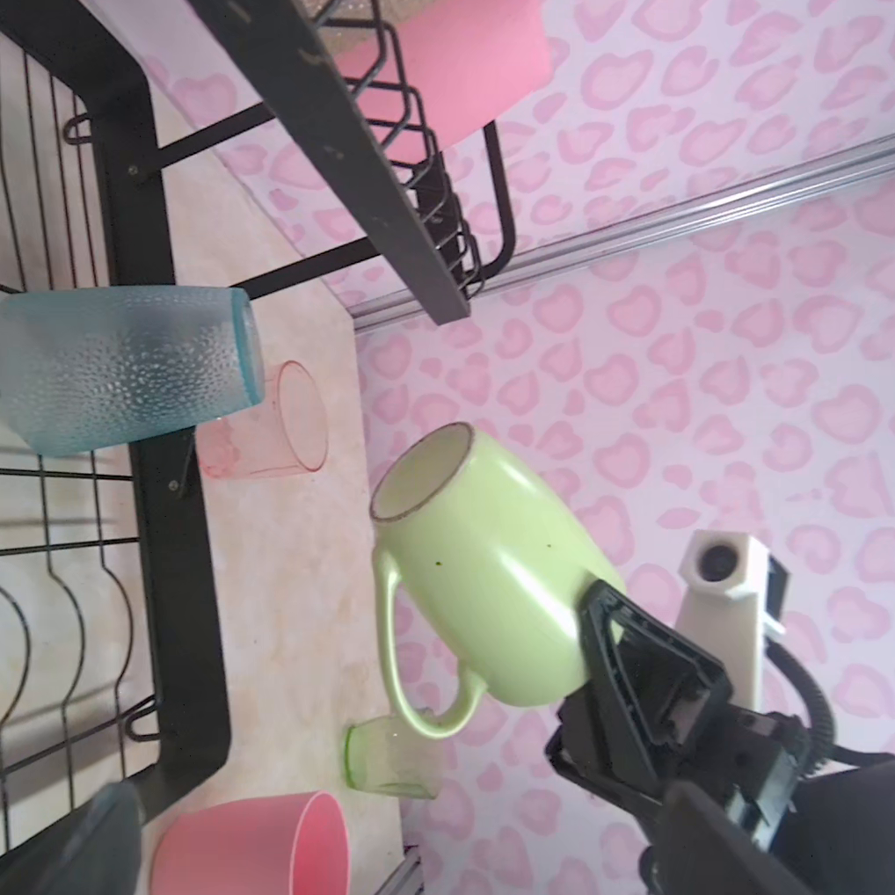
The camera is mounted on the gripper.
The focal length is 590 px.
Q1. Would a robot that believes the orange cup located at column 275, row 420 is further right than the teal cup located at column 119, row 369 in this view be mistaken?
A. no B. yes
A1. A

Q2. A robot computes the horizontal offset from the teal cup located at column 119, row 369 to the orange cup located at column 275, row 420 in image pixels, with x increasing rightward. Is that offset negative or positive?
A. negative B. positive
A2. B

